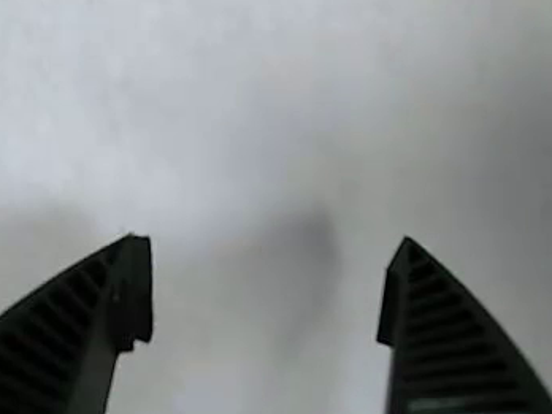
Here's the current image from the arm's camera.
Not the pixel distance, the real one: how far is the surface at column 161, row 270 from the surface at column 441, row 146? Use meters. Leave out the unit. 0.06
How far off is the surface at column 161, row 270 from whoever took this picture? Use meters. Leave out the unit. 0.14
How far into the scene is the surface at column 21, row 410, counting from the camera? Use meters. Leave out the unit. 0.09
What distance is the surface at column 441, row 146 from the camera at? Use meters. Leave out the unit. 0.14
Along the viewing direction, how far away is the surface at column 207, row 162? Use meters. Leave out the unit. 0.14
